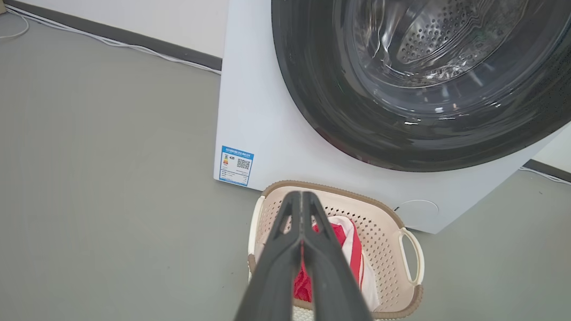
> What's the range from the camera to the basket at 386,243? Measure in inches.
I'd say 21.5 in.
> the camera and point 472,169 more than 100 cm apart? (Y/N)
N
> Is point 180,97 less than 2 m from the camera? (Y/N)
Y
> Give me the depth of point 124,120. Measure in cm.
It's about 76.0 cm away.
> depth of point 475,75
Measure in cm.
Depth: 39.9 cm.
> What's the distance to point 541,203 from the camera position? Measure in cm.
92.5 cm.
